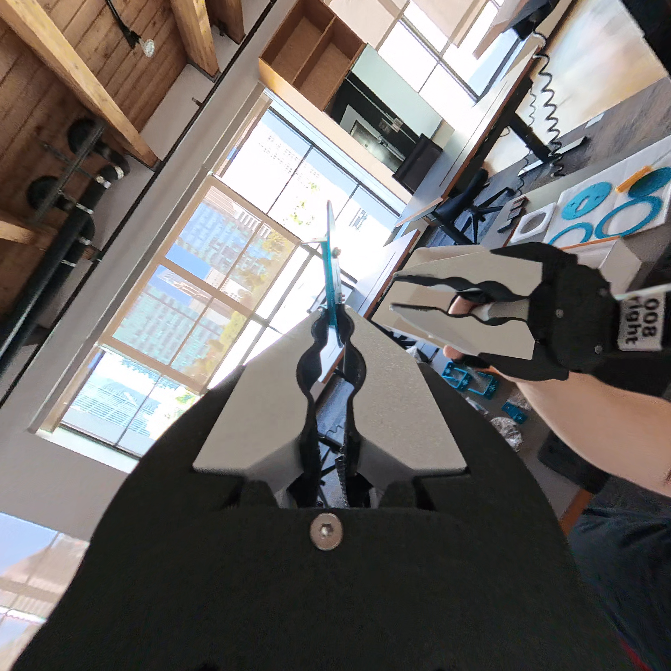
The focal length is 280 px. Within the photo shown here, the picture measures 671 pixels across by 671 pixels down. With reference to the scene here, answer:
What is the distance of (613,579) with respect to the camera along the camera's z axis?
485 millimetres

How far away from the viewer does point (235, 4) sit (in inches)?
110.02

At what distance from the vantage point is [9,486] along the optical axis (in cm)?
318.8

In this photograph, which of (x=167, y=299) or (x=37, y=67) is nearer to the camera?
(x=37, y=67)

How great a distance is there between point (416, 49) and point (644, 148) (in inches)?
187.66

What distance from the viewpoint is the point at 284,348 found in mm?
103

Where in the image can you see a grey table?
[544,435]

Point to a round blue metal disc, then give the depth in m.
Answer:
(332, 261), 0.125 m

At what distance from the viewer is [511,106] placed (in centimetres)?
194.7

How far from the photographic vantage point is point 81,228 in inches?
97.33

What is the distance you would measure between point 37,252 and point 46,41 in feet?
6.435

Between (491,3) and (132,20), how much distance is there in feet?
15.607

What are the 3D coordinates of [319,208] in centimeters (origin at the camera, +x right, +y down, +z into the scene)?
(-22.3, -178.3, 394.1)

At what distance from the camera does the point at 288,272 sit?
3924mm

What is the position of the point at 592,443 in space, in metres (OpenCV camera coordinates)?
(0.272, 0.114, 0.297)

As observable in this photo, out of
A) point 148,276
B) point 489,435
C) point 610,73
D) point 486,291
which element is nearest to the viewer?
point 489,435

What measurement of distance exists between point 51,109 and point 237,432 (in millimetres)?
3479

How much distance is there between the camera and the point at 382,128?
134.78 inches

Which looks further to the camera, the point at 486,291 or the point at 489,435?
the point at 486,291
